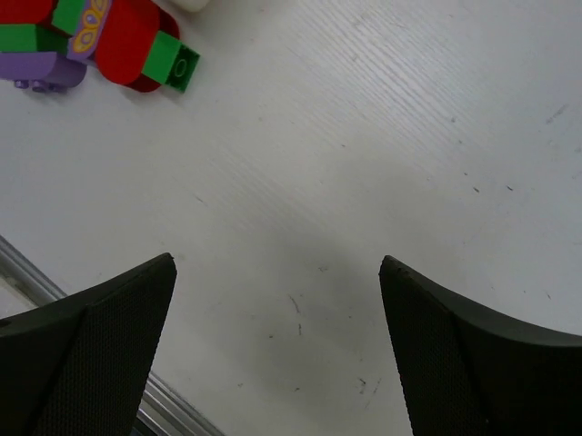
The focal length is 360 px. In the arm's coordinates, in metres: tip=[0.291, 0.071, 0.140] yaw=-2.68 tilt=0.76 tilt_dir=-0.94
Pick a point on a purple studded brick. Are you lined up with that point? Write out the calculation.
Purple studded brick: pixel (49, 67)
Where the gripper would land if lowered straight down: (311, 222)
Error right in the picture ≈ -0.193 m
Error up in the picture ≈ 0.115 m
Picture right, in the arm's axes = (cos(yaw), sin(yaw)) = (cos(-2.68), sin(-2.68)) = (-0.895, -0.445)
Picture up, in the arm's axes = (-sin(yaw), cos(yaw)) = (0.445, -0.895)
Move = error right × picture right + error up × picture up = -0.193 × (-0.895, -0.445) + 0.115 × (0.445, -0.895) = (0.224, -0.017) m
Target = tip + move = (0.291, 0.071) + (0.224, -0.017) = (0.515, 0.054) m
Length of the move = √(0.224² + (-0.017)²) = 0.225 m
Lined up (within 0.02 m)? 0.225 ≥ 0.02, so no
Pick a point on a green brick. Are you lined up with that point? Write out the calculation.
Green brick: pixel (170, 63)
Where the gripper would land if lowered straight down: (311, 222)
Error right in the picture ≈ -0.096 m
Error up in the picture ≈ 0.114 m
Picture right, in the arm's axes = (cos(yaw), sin(yaw)) = (cos(-2.68), sin(-2.68)) = (-0.895, -0.445)
Picture up, in the arm's axes = (-sin(yaw), cos(yaw)) = (0.445, -0.895)
Move = error right × picture right + error up × picture up = -0.096 × (-0.895, -0.445) + 0.114 × (0.445, -0.895) = (0.137, -0.059) m
Target = tip + move = (0.291, 0.071) + (0.137, -0.059) = (0.428, 0.012) m
Length of the move = √(0.137² + (-0.059)²) = 0.149 m
Lined up (within 0.02 m)? 0.149 ≥ 0.02, so no
